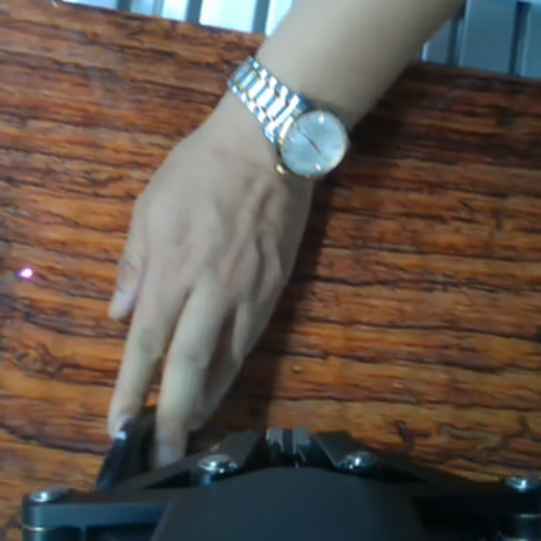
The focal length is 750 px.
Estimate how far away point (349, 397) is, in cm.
42.6
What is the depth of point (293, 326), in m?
0.428
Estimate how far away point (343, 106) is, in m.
0.379
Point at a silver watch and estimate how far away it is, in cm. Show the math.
Pixel: (305, 129)
Opposite edges: (230, 89), (337, 164)
Span in the image = sqrt((337 - 230)^2 + (164 - 89)^2) = 131 px
Real span ≈ 6.5 cm
Distance = focal length * real span / span in the image = 750 * 6.5 / 131 = 37.2 cm
